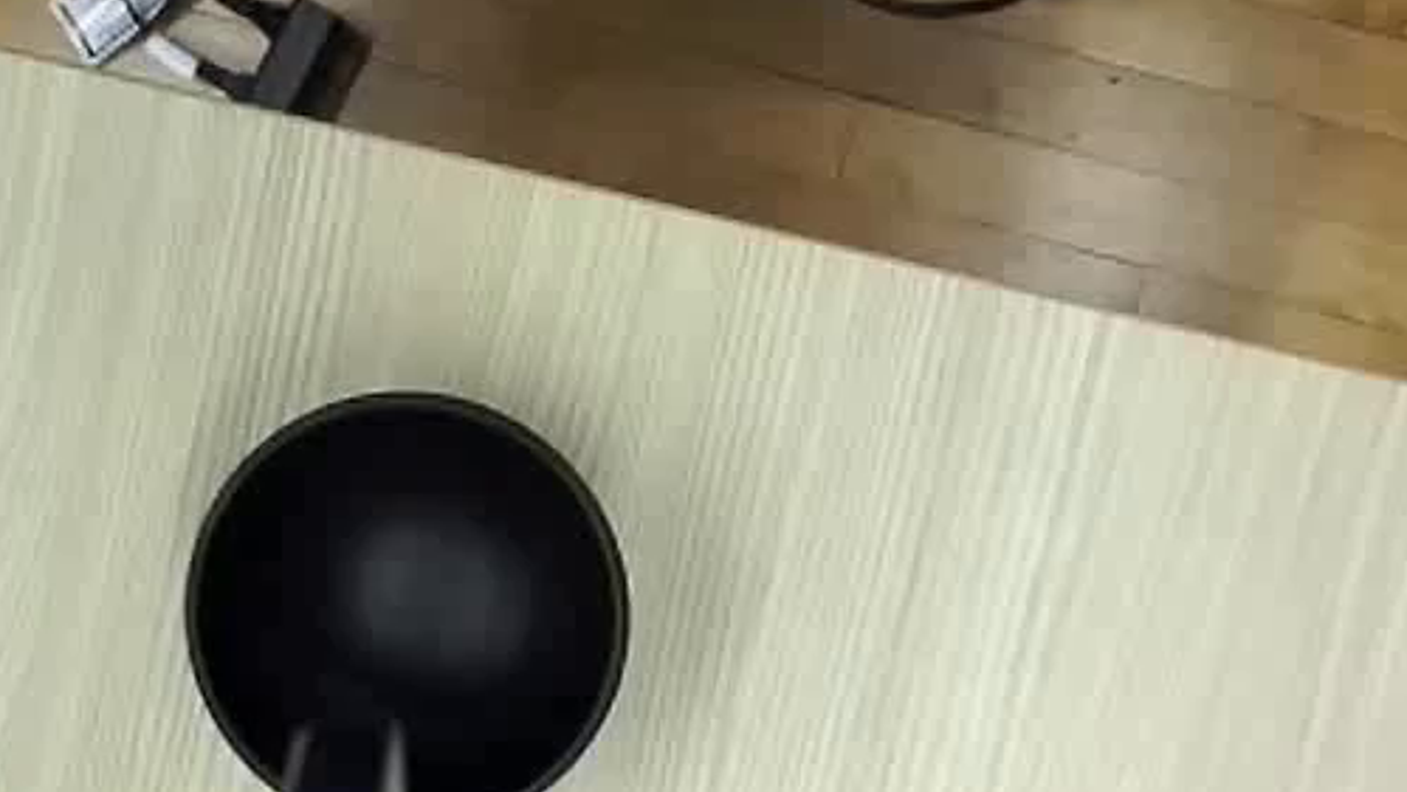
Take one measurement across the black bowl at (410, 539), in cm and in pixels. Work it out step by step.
Real span: about 12.4 cm
Edge pixels: (199, 531), (622, 680)
Span in pixels = sqrt((622 - 199)^2 + (680 - 531)^2) = 448 px
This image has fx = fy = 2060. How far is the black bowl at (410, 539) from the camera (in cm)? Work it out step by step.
Distance from the camera = focal length * real span / span in pixels = 2060 * 12.4 / 448 = 57.0 cm
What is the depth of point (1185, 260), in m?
1.29
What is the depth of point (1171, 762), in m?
0.62
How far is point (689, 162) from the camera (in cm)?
130.5
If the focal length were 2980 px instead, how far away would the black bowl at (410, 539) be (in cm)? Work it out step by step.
Distance from the camera = focal length * real span / span in pixels = 2980 * 12.4 / 448 = 82.5 cm
